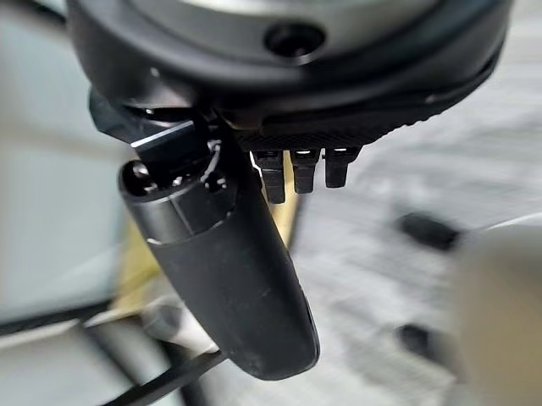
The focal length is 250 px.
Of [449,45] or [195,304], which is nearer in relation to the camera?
[449,45]

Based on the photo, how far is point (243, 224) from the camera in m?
0.06

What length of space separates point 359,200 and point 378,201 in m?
0.04

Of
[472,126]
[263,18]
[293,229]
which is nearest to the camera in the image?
[263,18]

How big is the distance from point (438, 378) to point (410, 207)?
1.220 feet

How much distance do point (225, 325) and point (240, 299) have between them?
10 millimetres

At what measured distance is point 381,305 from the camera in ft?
2.01

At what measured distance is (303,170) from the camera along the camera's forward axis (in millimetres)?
141

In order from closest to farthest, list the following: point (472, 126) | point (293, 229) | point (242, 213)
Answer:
point (242, 213)
point (472, 126)
point (293, 229)

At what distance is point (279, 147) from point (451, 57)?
4.4cm

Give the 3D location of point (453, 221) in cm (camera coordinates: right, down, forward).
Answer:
(38.4, 2.4, 54.0)

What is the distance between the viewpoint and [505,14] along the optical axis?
0.150ft

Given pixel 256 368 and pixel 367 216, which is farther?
pixel 367 216

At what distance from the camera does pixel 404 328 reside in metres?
0.58

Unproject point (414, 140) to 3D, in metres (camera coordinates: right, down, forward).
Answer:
(0.328, -0.159, 0.587)

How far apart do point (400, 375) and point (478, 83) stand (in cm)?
71.5

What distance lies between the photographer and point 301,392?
72.5 cm

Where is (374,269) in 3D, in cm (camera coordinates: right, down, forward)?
(25.3, 14.5, 62.4)

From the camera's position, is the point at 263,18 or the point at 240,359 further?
the point at 240,359

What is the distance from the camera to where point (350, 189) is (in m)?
0.66

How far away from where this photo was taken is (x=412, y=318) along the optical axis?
57.5cm

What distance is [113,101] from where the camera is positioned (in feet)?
0.18
